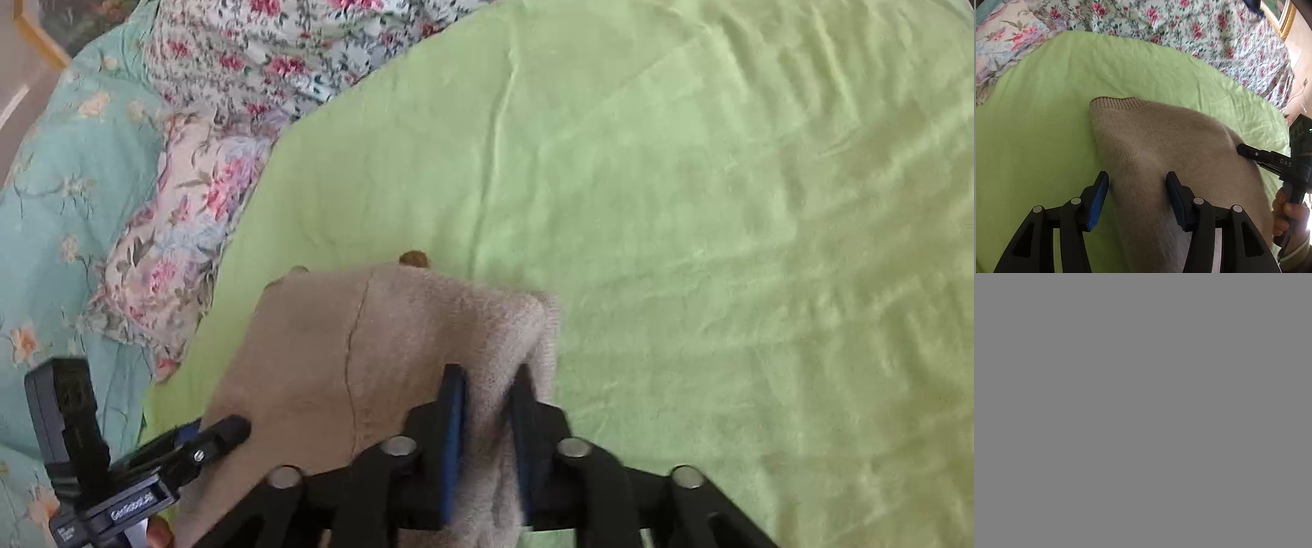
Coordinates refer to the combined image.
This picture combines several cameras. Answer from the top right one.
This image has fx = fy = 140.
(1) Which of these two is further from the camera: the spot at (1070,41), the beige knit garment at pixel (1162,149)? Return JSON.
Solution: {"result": "spot at (1070,41)"}
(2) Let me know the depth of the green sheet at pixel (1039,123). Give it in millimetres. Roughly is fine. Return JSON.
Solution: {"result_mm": 148}
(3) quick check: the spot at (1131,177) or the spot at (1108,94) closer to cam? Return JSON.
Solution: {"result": "spot at (1131,177)"}
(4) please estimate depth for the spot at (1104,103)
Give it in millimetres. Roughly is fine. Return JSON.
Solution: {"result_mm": 178}
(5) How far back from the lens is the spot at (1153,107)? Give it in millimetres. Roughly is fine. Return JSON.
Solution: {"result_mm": 184}
